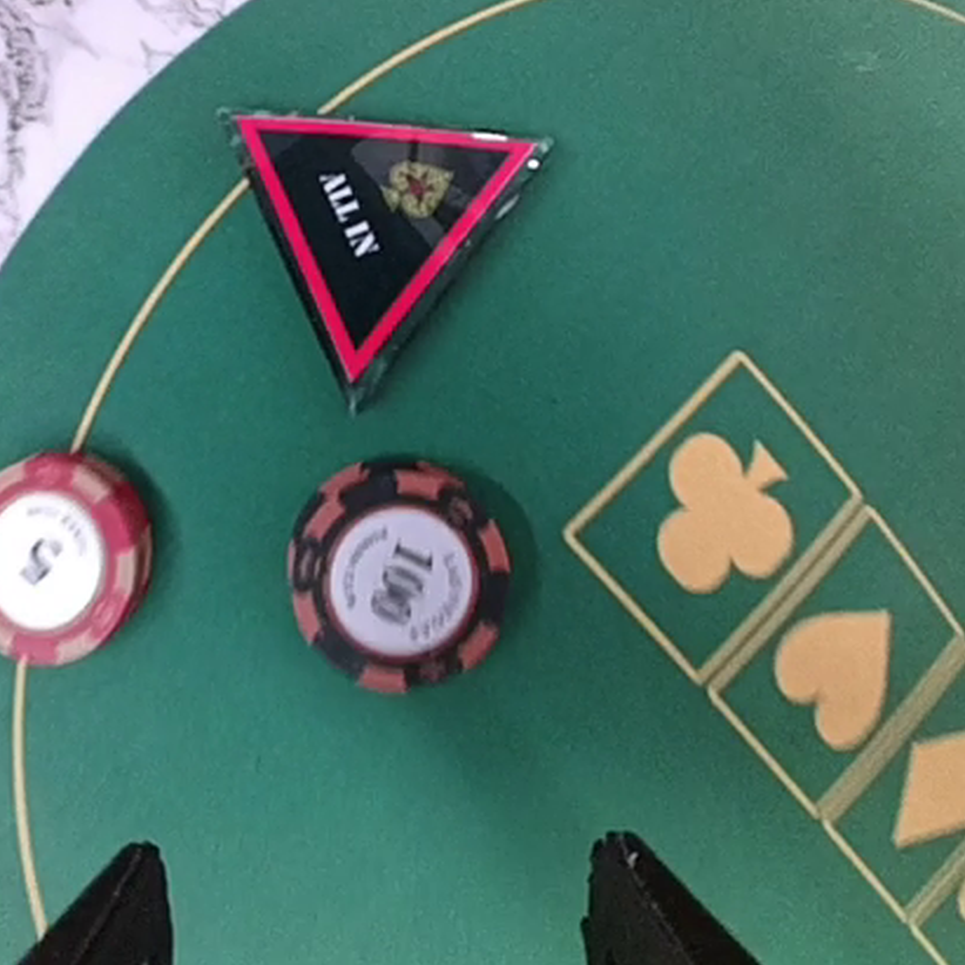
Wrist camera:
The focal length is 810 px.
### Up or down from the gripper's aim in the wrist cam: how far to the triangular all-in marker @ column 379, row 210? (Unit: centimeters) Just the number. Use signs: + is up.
+6.8

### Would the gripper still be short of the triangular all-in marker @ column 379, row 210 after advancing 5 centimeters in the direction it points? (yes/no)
yes

